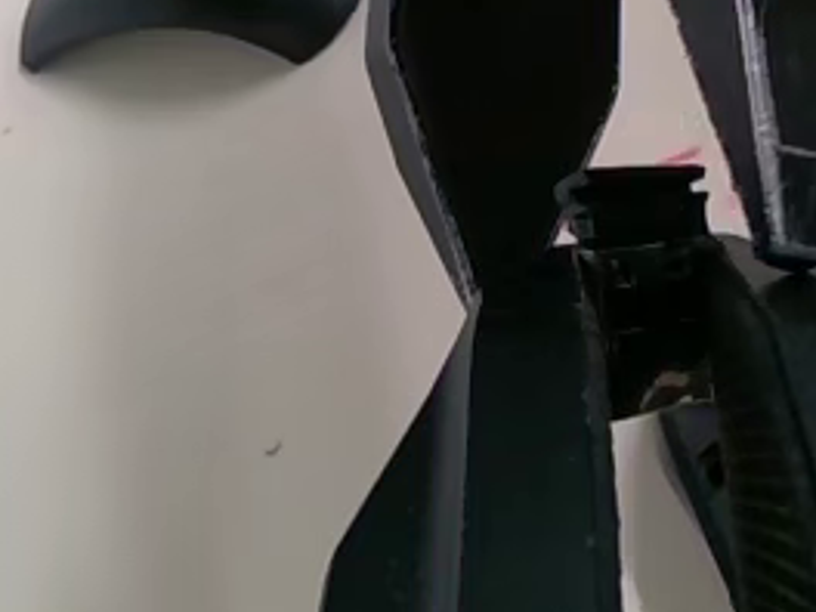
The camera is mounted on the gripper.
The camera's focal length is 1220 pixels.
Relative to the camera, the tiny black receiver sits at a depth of 0.10 m.
